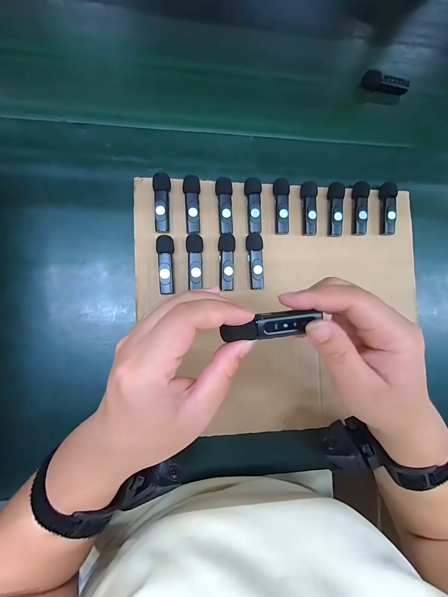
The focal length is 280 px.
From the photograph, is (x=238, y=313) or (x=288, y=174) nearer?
(x=238, y=313)

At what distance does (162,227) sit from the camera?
307mm

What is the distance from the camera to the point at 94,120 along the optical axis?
0.322 m

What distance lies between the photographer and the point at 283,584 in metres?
0.180

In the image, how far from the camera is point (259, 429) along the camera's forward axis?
1.064 feet

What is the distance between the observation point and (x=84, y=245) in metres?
0.310

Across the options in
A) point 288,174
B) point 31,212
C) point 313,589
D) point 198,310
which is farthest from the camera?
point 288,174

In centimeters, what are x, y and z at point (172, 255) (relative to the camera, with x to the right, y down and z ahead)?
(-6.0, -4.9, 31.8)

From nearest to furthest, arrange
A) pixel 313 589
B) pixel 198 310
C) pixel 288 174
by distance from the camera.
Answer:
pixel 198 310, pixel 313 589, pixel 288 174

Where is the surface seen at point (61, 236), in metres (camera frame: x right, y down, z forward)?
(-0.180, -0.068, 0.307)

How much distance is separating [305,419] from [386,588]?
153 mm

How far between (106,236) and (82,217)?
0.033 metres

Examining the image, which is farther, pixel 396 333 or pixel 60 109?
pixel 60 109

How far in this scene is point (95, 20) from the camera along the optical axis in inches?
13.45

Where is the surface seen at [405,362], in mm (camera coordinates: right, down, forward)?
(106, 38, 163)

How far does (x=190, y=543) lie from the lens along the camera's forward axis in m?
0.202

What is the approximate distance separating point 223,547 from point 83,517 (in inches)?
4.01

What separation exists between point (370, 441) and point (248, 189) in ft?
0.932

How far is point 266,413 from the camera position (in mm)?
329

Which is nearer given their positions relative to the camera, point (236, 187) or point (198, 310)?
point (198, 310)

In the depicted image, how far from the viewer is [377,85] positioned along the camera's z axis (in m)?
0.375

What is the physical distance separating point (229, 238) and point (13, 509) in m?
0.302

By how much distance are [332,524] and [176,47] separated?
1.848ft
